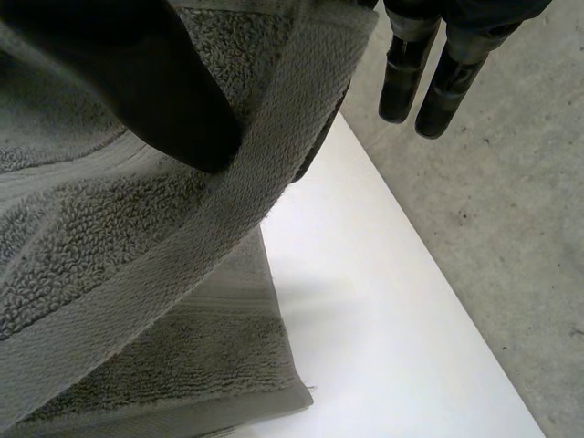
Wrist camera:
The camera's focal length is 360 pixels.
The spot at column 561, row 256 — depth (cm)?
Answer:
46.6 centimeters
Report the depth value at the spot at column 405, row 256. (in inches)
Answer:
20.6 inches
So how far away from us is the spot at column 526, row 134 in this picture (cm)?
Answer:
50.1 centimeters
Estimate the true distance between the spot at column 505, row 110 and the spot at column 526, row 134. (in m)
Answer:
0.047 meters
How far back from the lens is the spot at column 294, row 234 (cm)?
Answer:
39.0 centimeters
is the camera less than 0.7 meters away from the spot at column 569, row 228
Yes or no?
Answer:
yes
